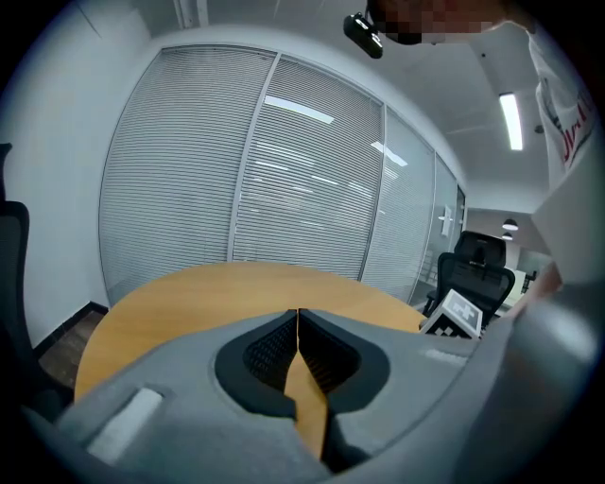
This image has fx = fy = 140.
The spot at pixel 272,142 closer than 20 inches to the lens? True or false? false
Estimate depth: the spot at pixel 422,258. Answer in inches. 62.4
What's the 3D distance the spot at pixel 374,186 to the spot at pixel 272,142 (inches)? 35.4
